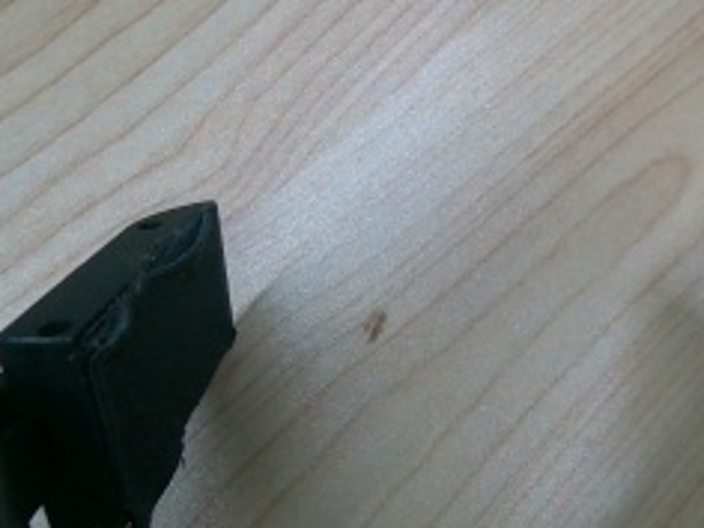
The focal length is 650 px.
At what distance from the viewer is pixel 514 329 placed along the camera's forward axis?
3.94 inches

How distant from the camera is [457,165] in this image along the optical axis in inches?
4.46

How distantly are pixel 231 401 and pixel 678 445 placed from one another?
0.067 m

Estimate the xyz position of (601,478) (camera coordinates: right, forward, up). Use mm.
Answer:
(36, 90, -31)

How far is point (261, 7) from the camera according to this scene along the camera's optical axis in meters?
0.133

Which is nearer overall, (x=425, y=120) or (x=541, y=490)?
(x=541, y=490)

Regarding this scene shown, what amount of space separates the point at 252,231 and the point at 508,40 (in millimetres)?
62

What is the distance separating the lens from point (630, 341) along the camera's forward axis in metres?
0.097

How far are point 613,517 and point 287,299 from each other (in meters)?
0.059

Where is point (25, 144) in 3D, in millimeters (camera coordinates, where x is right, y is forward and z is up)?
(-58, 124, 21)

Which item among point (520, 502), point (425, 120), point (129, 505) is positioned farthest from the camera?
point (425, 120)

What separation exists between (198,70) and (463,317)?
0.230ft

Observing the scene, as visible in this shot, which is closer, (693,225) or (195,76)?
(693,225)

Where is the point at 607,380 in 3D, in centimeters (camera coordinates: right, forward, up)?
(3.9, 9.5, -1.8)

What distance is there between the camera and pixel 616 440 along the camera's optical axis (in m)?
0.092

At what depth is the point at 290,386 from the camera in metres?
0.101

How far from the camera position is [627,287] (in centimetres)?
10.1

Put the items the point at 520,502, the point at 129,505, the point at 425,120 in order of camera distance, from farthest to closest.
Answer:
the point at 425,120
the point at 520,502
the point at 129,505

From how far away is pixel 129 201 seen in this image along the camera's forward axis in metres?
0.117

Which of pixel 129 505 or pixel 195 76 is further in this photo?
pixel 195 76

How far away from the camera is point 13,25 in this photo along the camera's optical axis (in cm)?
13.7

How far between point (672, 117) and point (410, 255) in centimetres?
5.6
